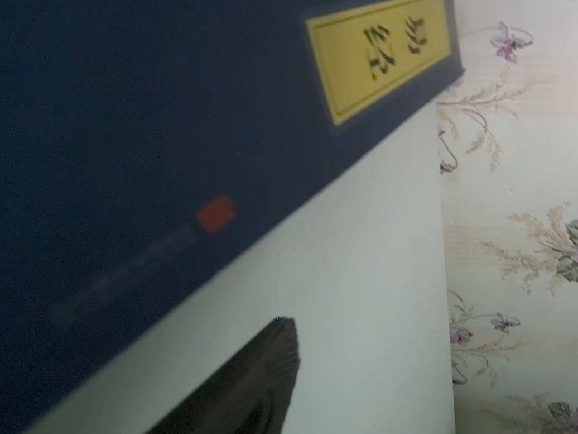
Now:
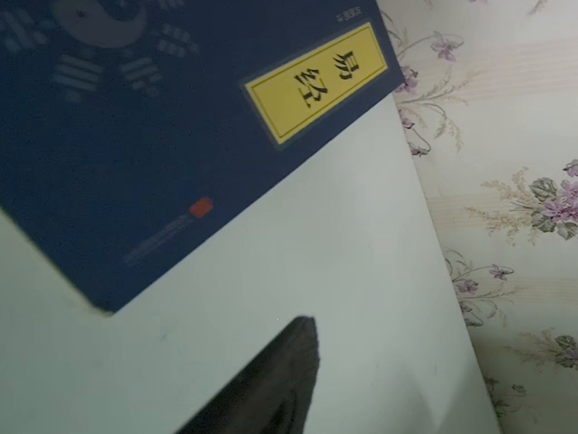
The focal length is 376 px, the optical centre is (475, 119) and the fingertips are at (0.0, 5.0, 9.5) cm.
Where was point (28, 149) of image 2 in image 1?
out of view
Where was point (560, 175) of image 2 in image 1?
out of view
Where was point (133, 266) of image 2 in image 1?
[68, 329]
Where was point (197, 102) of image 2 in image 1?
[238, 25]
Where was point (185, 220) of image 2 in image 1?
[185, 236]
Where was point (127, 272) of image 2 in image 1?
[53, 343]
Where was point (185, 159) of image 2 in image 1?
[204, 119]
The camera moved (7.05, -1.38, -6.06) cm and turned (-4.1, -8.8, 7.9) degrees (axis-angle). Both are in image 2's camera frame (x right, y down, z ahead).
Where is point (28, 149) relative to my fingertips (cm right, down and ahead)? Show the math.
In image 1: out of view, so can't triangulate
Estimated depth ≈ 11.6 cm
Right of the camera = (x - centre x) × depth / focal length = (28 - 475) × 11.6 / 376 = -13.8 cm
Down from the camera = (y - centre y) × depth / focal length = (149 - 119) × 11.6 / 376 = 0.9 cm
Offset = (right, down, depth) - fingertips = (-13.8, 0.9, 11.6) - (0.0, 5.0, 9.5) = (-13.8, -4.1, 2.1) cm
If I closed now, would that point be between the fingertips? no
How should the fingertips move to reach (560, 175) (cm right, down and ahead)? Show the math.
In image 1: out of view, so can't triangulate
Estimated depth ≈ 31.9 cm
Right of the camera ≈ 7.3 cm
Down from the camera ≈ 4.4 cm
Offset = (right, down, depth) - fingertips = (7.3, 4.4, 31.9) - (0.0, 5.0, 9.5) = (7.3, -0.6, 22.4) cm
If I closed now, would that point be between the fingertips? no
